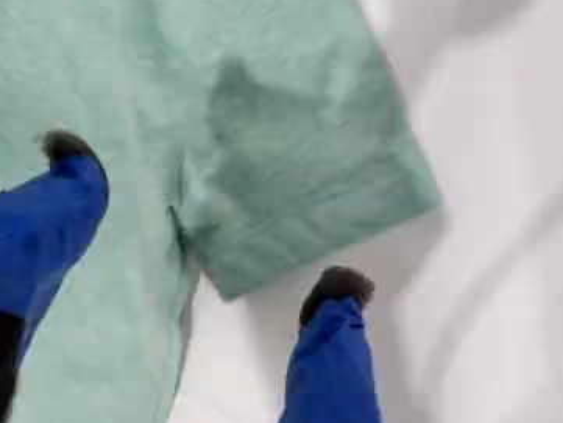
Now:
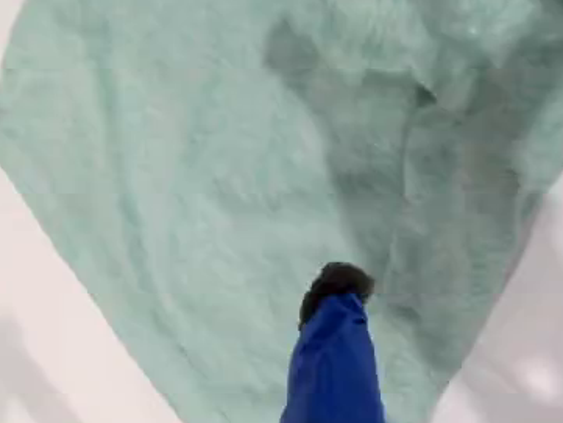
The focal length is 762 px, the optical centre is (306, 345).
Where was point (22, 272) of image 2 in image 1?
out of view
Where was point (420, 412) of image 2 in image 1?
out of view
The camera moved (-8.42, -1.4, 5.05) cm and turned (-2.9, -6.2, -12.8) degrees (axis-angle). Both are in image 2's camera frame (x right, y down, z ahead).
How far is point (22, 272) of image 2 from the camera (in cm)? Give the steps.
In image 1: out of view, so can't triangulate
Estimated depth: about 38.4 cm
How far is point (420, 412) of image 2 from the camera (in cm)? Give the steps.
In image 1: out of view, so can't triangulate
Estimated depth: about 29.6 cm
